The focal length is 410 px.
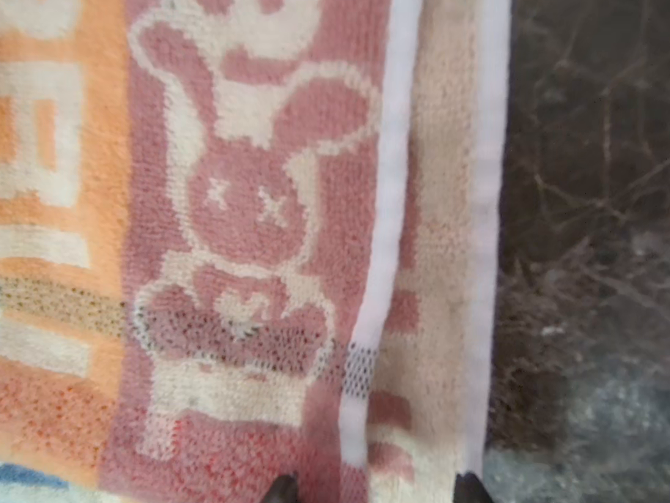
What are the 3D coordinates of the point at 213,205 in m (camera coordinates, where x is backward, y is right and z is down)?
(-0.101, -0.028, -0.010)

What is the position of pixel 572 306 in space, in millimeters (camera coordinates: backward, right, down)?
(-89, 55, 12)

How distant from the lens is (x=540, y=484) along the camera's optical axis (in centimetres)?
10.1

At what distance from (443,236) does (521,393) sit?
0.04 m

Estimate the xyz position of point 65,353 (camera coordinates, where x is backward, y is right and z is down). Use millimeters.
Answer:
(-122, -74, 27)

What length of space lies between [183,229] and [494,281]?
7.5 cm

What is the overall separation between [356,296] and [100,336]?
72 millimetres

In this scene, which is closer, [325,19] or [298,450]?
[325,19]

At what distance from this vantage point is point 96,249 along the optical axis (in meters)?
0.11

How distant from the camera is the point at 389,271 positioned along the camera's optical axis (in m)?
0.10

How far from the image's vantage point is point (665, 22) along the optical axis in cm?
7.3

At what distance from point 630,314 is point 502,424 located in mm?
39

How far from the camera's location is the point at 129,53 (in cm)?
9.7

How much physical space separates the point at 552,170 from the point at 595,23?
27mm

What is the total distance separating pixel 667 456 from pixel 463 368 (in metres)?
0.05

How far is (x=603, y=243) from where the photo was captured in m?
0.08

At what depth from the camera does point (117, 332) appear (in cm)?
11.6

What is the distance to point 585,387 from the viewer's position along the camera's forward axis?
92 mm

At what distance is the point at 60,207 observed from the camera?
110 millimetres
